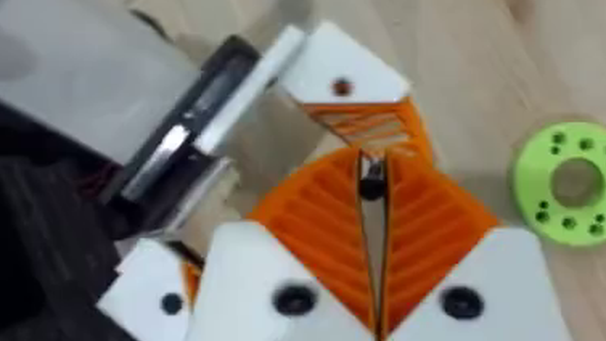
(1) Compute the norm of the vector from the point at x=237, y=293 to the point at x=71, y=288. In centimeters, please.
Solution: 140.1
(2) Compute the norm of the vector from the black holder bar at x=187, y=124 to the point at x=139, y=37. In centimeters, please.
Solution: 4.2
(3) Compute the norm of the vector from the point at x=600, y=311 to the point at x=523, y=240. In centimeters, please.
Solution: 31.8
